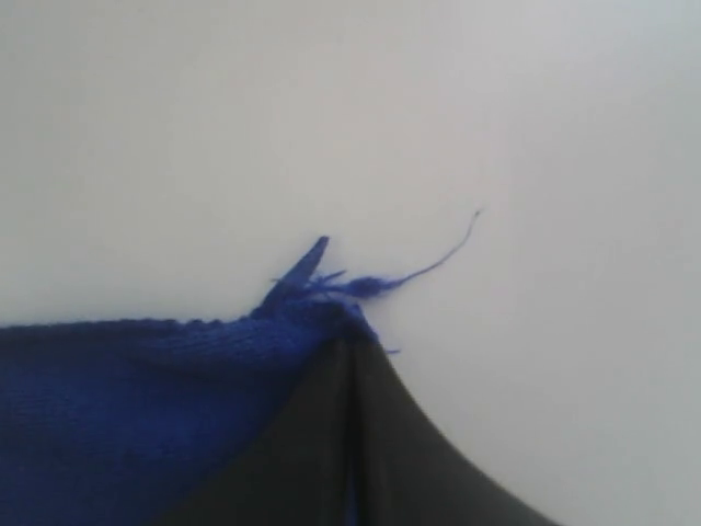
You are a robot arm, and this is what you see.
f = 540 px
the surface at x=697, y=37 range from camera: 128 millimeters
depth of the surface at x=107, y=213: 122 millimeters
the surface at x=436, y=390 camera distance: 120 millimeters
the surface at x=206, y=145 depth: 123 millimeters
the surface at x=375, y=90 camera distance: 125 millimeters
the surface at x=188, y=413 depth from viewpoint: 115 millimeters
